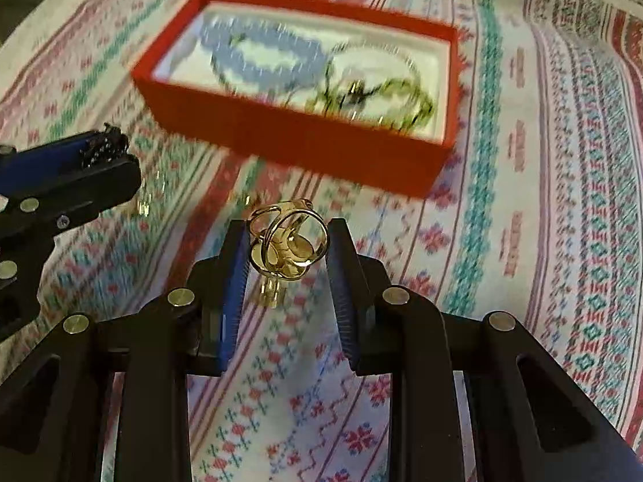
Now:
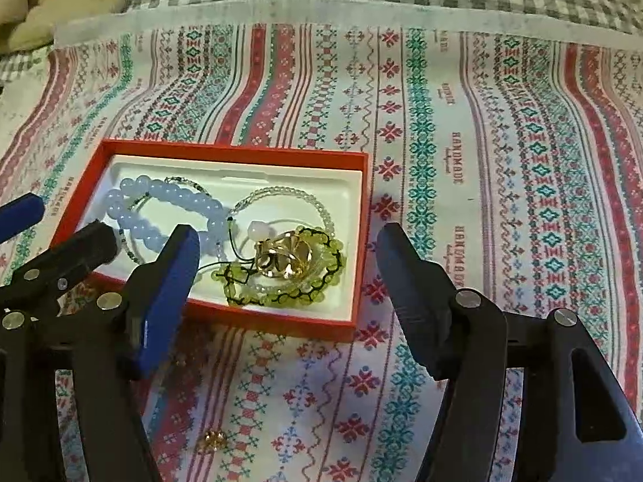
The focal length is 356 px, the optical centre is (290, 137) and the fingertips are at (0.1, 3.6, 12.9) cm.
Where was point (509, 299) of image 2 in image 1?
[561, 192]
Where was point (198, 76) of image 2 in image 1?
out of view
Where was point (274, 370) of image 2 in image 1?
[348, 214]
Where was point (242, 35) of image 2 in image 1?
out of view
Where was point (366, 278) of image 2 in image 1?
[450, 133]
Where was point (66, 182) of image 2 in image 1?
[140, 38]
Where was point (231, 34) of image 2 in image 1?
out of view
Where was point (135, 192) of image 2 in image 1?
[230, 32]
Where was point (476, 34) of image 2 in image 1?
out of view
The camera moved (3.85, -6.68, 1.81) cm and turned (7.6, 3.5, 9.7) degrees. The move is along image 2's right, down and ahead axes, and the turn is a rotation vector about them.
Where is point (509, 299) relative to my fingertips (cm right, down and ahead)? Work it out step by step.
Same point in image 1: (561, 192)
Lens distortion: too large to triangulate
Depth by eye ≈ 16.6 cm
Right of the camera ≈ 13.1 cm
Down from the camera ≈ 9.6 cm
From the fingertips = (right, down, depth) - fingertips = (13.1, 9.6, 16.6) - (0.1, 3.6, 12.9) = (13.0, 6.0, 3.7) cm
Between the fingers? no
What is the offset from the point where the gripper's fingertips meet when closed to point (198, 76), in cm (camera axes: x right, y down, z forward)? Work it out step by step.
Same point in image 1: out of view, so can't triangulate
Depth by eye ≈ 35.9 cm
Right of the camera ≈ -9.6 cm
Down from the camera ≈ -6.4 cm
From the fingertips = (right, down, depth) - fingertips = (-9.6, -6.4, 35.9) - (0.1, 3.6, 12.9) = (-9.7, -10.0, 23.0) cm
Between the fingers? no
